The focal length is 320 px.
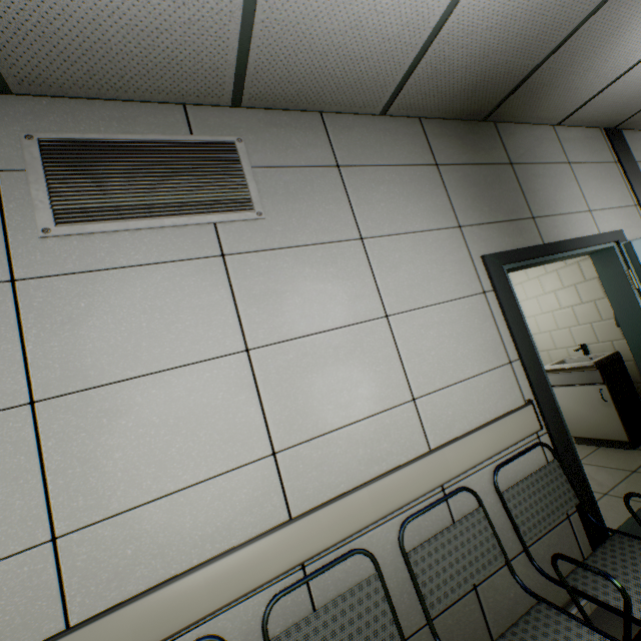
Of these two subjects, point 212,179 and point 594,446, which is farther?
point 594,446

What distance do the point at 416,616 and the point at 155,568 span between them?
3.94 ft

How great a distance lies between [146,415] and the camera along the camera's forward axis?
51.8 inches

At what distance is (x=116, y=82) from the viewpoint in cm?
148

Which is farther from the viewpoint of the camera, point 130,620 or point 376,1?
point 376,1

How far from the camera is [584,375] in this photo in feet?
11.8

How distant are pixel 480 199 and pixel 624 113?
2.26 m

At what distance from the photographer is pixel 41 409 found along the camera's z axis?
1200mm

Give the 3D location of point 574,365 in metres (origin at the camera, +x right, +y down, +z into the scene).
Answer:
(2.90, 0.51, 3.66)

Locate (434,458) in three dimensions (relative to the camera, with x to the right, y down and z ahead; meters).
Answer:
(0.60, 0.72, 1.69)

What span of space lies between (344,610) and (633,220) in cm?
409

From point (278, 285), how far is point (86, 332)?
848mm

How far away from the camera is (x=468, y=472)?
5.88 feet

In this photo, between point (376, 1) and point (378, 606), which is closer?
point (378, 606)

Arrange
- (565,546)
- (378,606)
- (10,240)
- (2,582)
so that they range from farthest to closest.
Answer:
1. (565,546)
2. (378,606)
3. (10,240)
4. (2,582)

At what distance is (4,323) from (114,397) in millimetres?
485

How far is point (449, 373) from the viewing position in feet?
6.26

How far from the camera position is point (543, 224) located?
2.59 m

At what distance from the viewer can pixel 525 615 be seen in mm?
1430

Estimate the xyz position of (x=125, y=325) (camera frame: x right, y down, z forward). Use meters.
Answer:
(-0.83, 0.02, 1.36)

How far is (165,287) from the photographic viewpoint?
146cm

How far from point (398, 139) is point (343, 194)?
27.5 inches

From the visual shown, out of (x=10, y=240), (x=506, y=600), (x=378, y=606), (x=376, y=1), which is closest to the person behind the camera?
(x=10, y=240)
